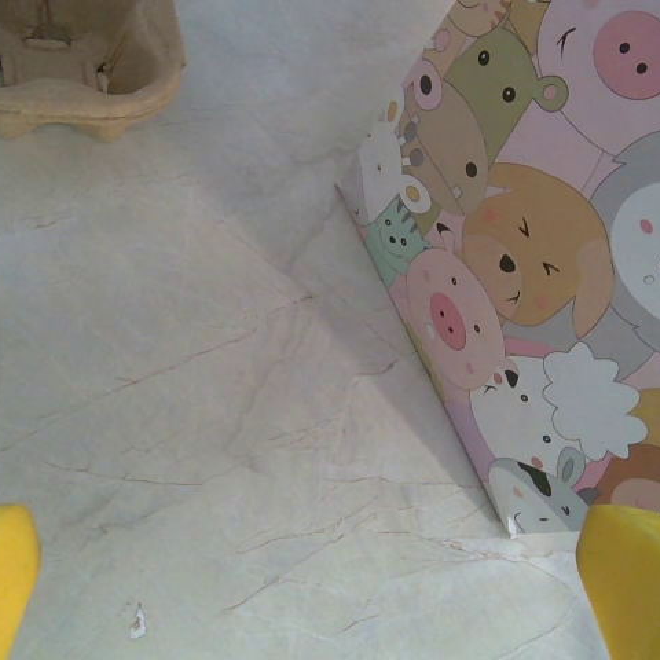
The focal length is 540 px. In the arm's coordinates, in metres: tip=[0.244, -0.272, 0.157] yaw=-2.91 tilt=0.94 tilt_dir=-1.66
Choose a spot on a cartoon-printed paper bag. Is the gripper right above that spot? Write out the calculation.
Cartoon-printed paper bag: at (546, 191)
Going straight down, the gripper lands at: (167, 556)
Error right in the image ~ 0.096 m
Error up in the image ~ 0.113 m
Image right, in the arm's axes = (cos(yaw), sin(yaw)) = (cos(-2.91), sin(-2.91)) = (-0.973, -0.230)
Image up, in the arm's axes = (-sin(yaw), cos(yaw)) = (0.230, -0.973)
Move = error right * image right + error up * image up = 0.096 * (-0.973, -0.230) + 0.113 * (0.230, -0.973) = (-0.067, -0.132) m
New position = tip + move = (0.244, -0.272) + (-0.067, -0.132) = (0.177, -0.404) m
Distance to move = sqrt((-0.067)**2 + (-0.132)**2) = 0.148 m
Lined up (within 0.02 m)? 0.148 >= 0.02, so no
